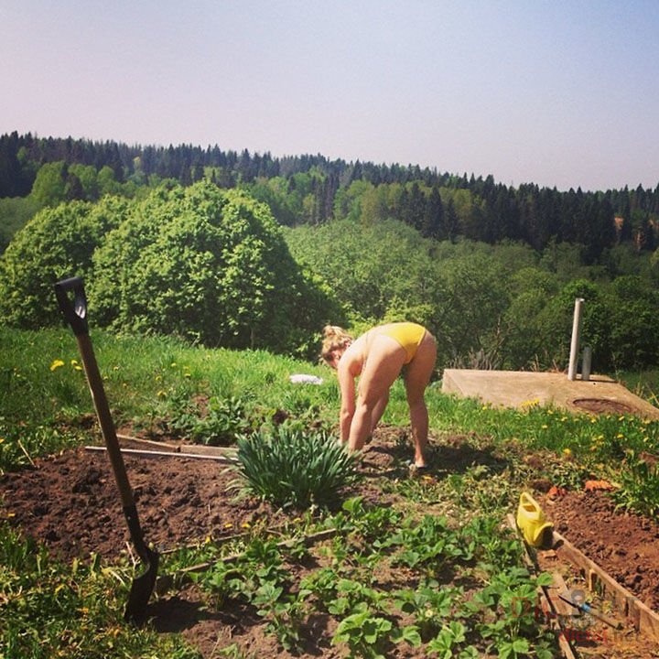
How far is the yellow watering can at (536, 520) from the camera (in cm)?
325.6
